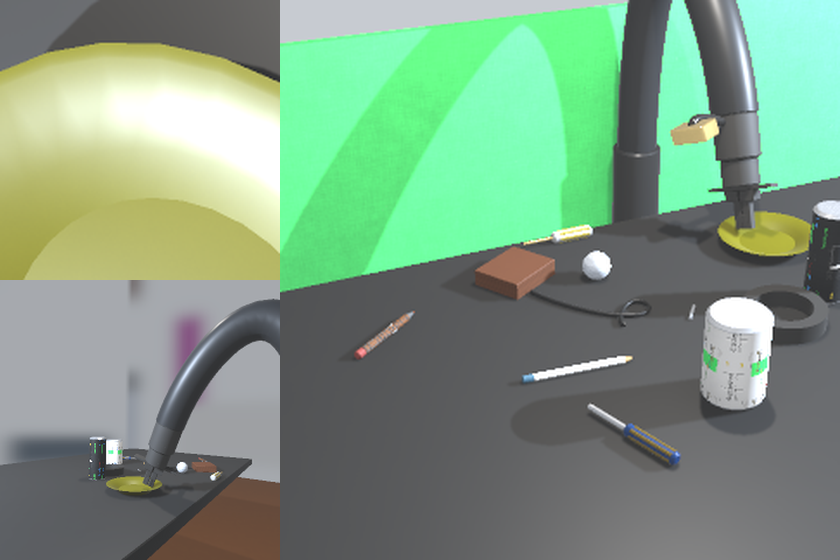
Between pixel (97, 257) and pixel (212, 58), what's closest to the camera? Pixel (212, 58)
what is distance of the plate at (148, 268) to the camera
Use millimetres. About 189 millimetres
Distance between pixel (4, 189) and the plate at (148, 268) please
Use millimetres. About 36 millimetres
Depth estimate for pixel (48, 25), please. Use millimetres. About 201 millimetres
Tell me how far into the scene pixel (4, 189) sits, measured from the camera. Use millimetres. About 197 millimetres
